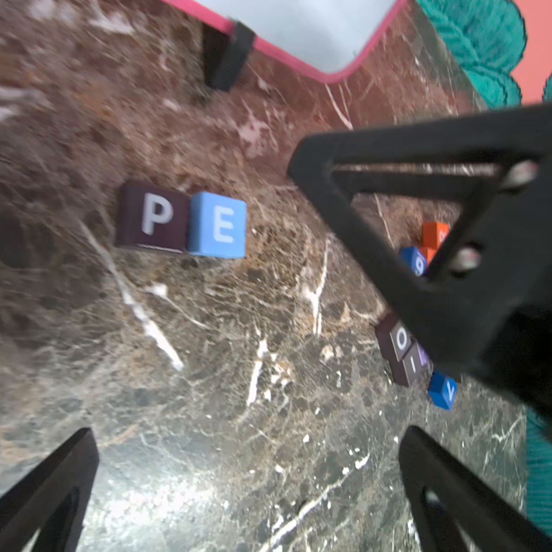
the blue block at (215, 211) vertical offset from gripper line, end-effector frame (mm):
up 38
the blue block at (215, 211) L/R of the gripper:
left
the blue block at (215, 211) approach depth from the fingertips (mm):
98
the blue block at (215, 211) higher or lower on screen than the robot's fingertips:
higher
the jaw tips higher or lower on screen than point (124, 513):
higher
